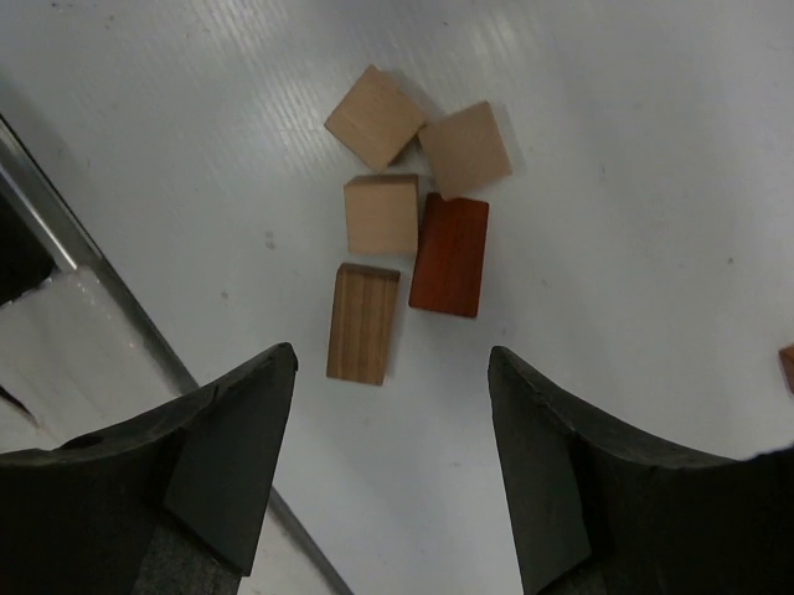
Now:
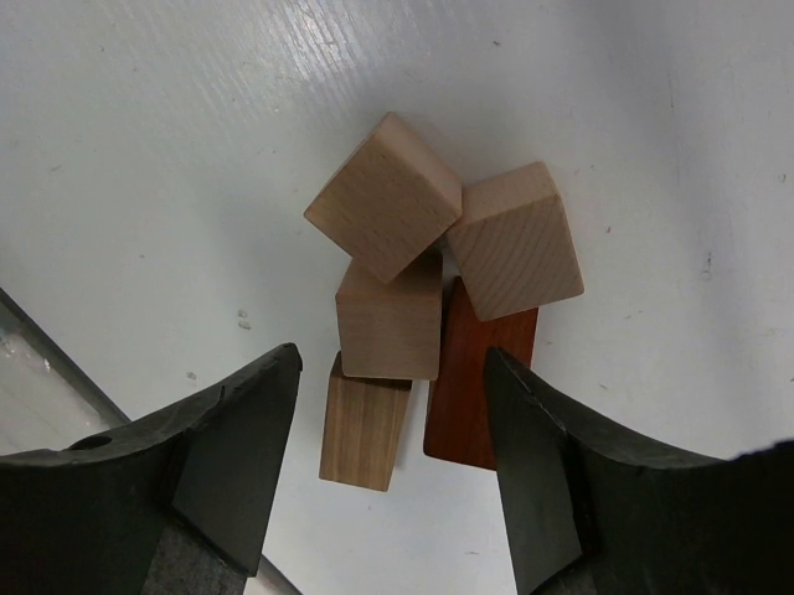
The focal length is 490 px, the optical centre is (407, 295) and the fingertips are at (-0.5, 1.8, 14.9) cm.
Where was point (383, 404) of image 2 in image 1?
[378, 296]
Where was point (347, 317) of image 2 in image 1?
[352, 206]
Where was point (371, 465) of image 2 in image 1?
[368, 359]
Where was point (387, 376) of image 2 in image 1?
[381, 256]
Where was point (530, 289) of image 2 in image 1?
[476, 171]
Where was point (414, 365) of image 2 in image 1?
[401, 239]
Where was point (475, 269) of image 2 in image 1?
[439, 158]
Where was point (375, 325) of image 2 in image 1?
[372, 209]
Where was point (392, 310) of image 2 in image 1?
[383, 196]
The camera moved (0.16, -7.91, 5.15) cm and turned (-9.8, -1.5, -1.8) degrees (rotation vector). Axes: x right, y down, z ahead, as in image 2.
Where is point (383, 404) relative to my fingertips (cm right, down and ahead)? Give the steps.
In image 1: (378, 296)
Lens distortion: small
Corrected for the turn = (378, 296) rotated by (9.8, 1.5, 1.8) degrees = (392, 211)
Parallax in y = 211 - 404 = -193 px
Pixels from centre = 211 - 295 = -84 px
Depth = (focal length * move down - pixels from centre * move ahead) / parallax = (490 * (-7.91) - (-84) * 5.15) / (-193) = (-3875.9 - (-432.6)) / (-193) = -3443.3 / (-193) = 17.8 cm
Right of the camera = (x - centre x) * depth / focal length = (383 - 407) * 17.8 / 490 = -0.9 cm
Down from the camera = (y - centre y) * depth / focal length = (404 - 295) * 17.8 / 490 = 4.0 cm
Offset = (right, down, depth) - fingertips = (-0.9, 4.0, 17.8) - (-0.5, 1.8, 14.9) = (-0.4, 2.2, 2.9) cm
Is that point where the fingertips would close? no
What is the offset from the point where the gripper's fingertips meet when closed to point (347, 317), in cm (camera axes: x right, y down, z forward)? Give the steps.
In image 1: (352, 206)
Lens distortion: small
Corrected for the turn = (352, 206) rotated by (9.8, 1.5, 1.8) degrees = (367, 115)
Parallax in y = 115 - 317 = -202 px
Pixels from centre = 115 - 295 = -180 px
Depth = (focal length * move down - pixels from centre * move ahead) / parallax = (490 * (-7.91) - (-180) * 5.15) / (-202) = (-3875.9 - (-927)) / (-202) = -2948.9 / (-202) = 14.6 cm
Right of the camera = (x - centre x) * depth / focal length = (347 - 407) * 14.6 / 490 = -1.8 cm
Down from the camera = (y - centre y) * depth / focal length = (317 - 295) * 14.6 / 490 = 0.7 cm
Offset = (right, down, depth) - fingertips = (-1.8, 0.7, 14.6) - (-0.5, 1.8, 14.9) = (-1.3, -1.1, -0.3) cm
Is that point where the fingertips would close? maybe
